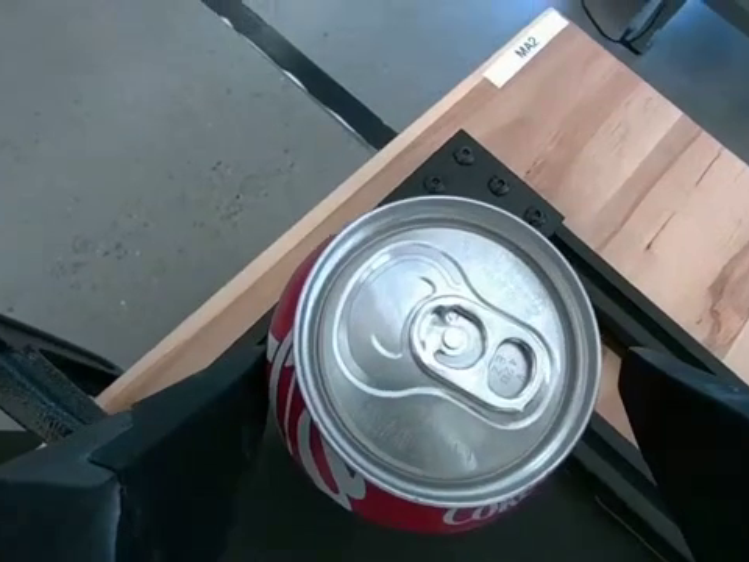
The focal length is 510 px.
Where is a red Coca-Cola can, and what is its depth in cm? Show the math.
Position in the image: (434, 337)
Opposite edges: (314, 480), (550, 244)
Size in the image = sqrt((550 - 314)^2 + (480 - 244)^2) = 334 px
True size ≈ 6.0 cm
Distance from the camera = focal length * true size / size in the image = 510 * 6.0 / 334 = 9.2 cm
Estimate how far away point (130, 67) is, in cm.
119.2
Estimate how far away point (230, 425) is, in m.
0.093
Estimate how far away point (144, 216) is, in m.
1.072
